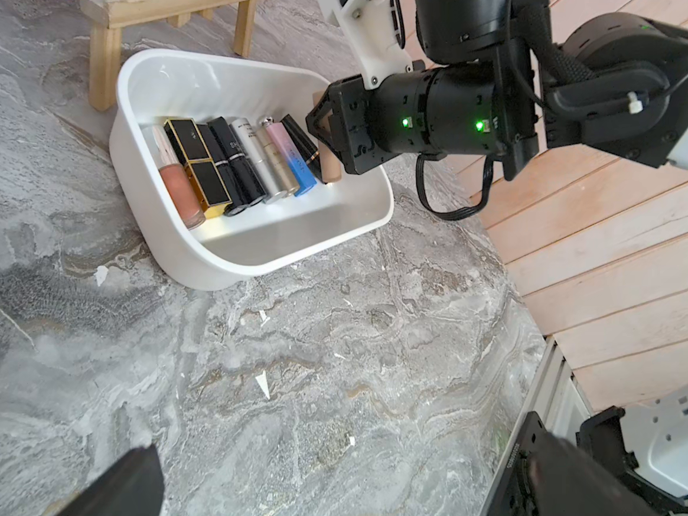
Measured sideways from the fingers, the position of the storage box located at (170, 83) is 13 cm to the left.
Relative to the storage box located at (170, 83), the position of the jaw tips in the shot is lower.
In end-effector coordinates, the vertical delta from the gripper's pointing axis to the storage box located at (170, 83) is 5 cm up.
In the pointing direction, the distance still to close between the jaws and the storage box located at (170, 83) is 23 cm.
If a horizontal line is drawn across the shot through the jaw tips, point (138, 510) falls below it.
